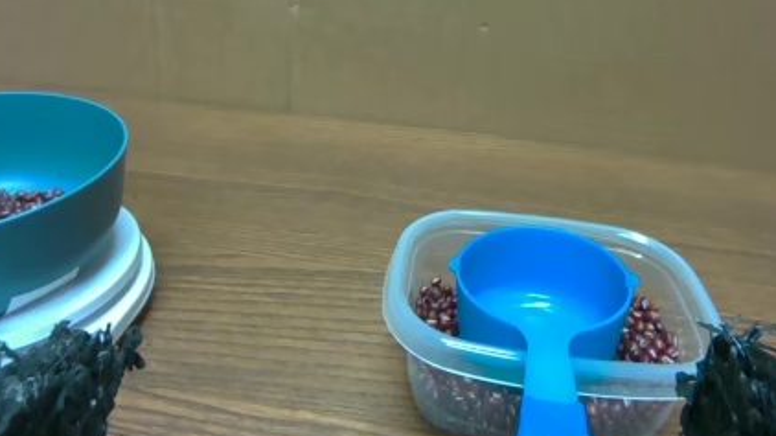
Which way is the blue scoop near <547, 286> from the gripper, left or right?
right
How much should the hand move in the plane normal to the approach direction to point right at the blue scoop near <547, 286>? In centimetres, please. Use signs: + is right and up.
7.6, -14.4
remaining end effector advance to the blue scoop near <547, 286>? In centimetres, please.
20.5
